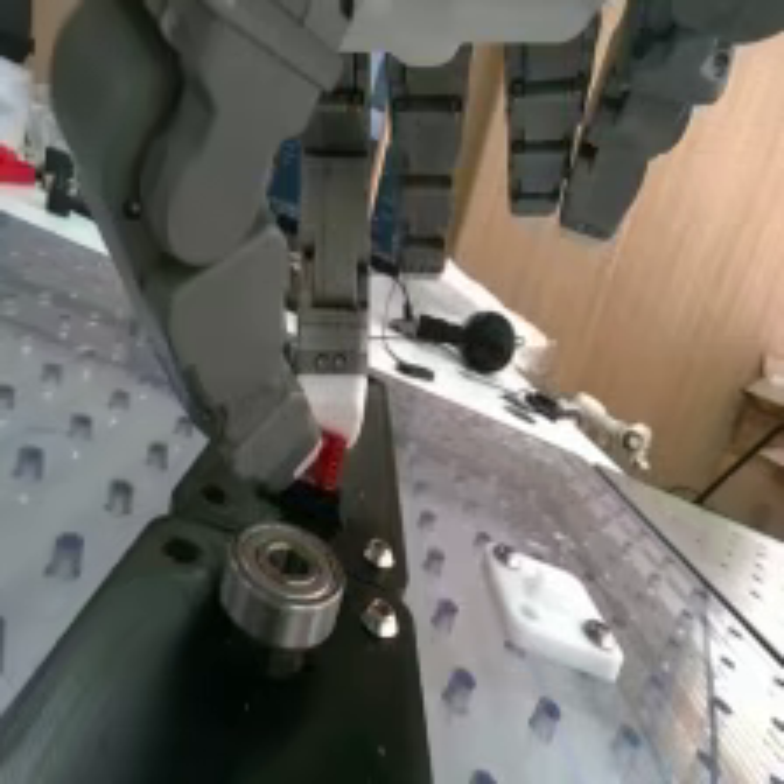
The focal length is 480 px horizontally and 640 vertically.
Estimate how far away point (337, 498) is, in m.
0.150
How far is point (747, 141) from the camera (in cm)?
258.4
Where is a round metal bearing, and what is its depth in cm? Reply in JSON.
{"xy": [285, 586], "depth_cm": 9.0}
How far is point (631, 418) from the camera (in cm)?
278.6
